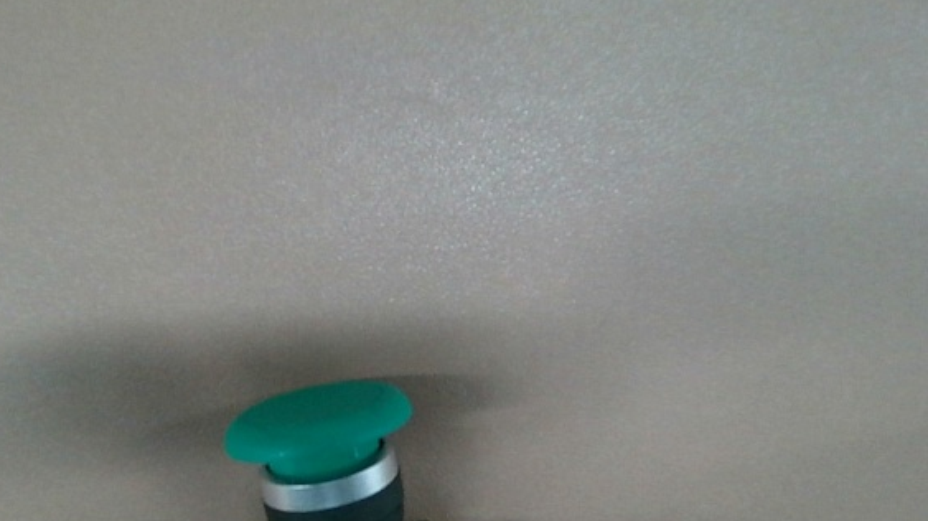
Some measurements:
From one end to the other, the round green cap is roughly 1.5 inches.
The round green cap appears at a camera distance of 5.0 inches.
